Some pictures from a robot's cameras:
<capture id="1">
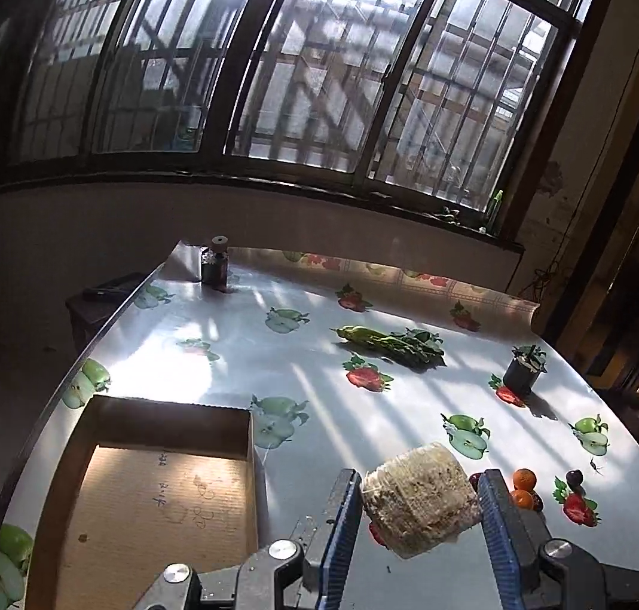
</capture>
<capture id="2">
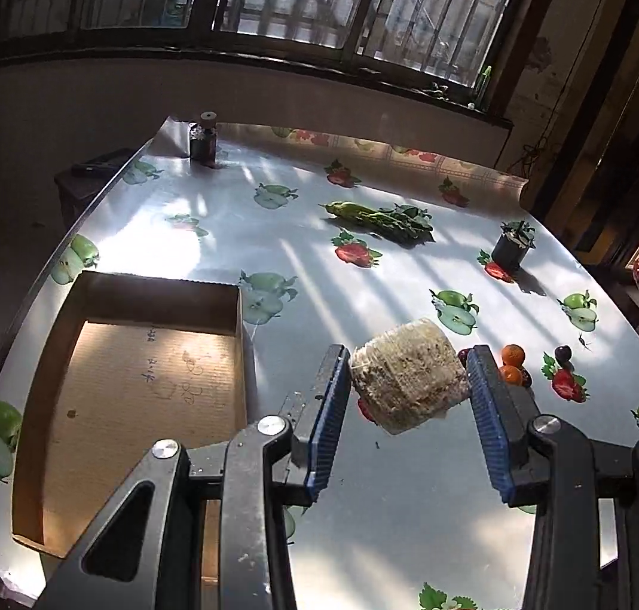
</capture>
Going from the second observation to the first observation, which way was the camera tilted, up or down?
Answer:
Up
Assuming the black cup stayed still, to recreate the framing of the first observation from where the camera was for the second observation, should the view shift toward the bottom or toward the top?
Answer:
Toward the top
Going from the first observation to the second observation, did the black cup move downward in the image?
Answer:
No
